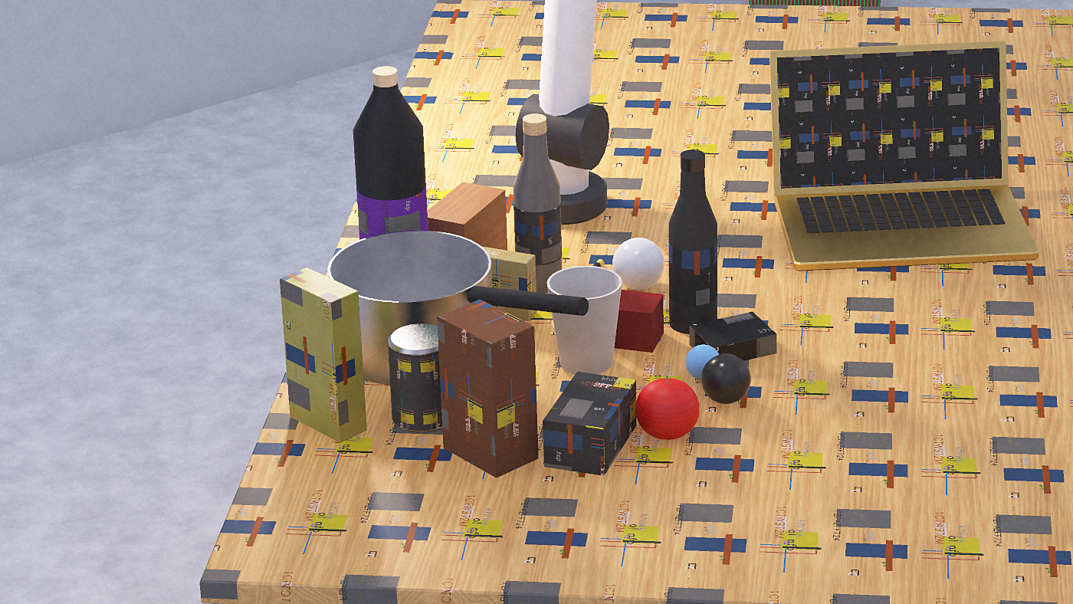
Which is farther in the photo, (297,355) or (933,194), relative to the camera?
(933,194)

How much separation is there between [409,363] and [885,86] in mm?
913

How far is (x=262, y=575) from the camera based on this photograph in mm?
3114

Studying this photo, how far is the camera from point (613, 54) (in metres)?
4.424

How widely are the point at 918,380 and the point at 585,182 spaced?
63.7 cm

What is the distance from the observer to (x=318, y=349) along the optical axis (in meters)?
3.334

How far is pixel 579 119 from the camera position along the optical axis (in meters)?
3.826

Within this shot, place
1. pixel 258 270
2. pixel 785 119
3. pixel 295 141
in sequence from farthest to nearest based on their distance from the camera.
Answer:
1. pixel 295 141
2. pixel 258 270
3. pixel 785 119

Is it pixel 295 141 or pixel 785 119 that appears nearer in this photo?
pixel 785 119

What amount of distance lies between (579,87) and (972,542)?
97.9 centimetres

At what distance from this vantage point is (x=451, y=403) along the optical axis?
330.5 centimetres

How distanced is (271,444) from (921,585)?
2.602ft

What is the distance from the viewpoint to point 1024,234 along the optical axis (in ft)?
12.425

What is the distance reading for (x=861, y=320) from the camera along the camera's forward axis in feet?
11.836

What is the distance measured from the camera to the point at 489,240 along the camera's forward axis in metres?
3.754

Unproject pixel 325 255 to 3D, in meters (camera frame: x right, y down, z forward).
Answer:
(-0.427, -0.094, 5.831)

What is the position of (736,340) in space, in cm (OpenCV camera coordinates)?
(24.4, 4.7, 350.9)
